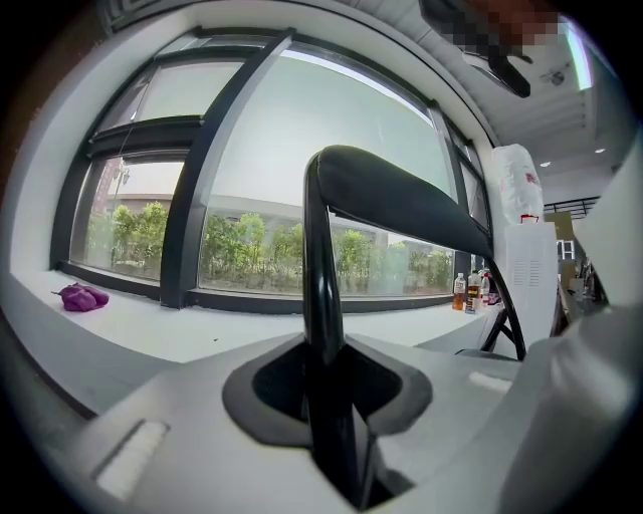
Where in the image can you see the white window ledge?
(152,331)

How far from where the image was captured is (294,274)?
56.6 centimetres

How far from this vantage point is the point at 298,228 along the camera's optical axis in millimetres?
569

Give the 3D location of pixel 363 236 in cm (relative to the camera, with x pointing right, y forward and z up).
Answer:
(18.0, 66.5, 10.1)

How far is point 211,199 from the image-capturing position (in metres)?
0.458

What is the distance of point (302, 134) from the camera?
0.576 m

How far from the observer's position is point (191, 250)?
390 millimetres

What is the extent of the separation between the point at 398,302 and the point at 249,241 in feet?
2.208

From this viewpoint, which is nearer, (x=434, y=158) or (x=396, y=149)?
(x=396, y=149)

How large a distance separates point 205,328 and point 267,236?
0.360m

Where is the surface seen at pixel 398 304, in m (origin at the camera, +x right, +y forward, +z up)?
(0.342, 0.635, -0.210)

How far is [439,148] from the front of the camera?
0.956m

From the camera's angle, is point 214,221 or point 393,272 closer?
point 214,221

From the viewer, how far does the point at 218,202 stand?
0.466 meters

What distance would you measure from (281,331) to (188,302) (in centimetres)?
32.0

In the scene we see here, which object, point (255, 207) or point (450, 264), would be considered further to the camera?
point (450, 264)

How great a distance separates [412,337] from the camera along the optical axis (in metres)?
0.344

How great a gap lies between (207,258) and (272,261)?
0.240 metres
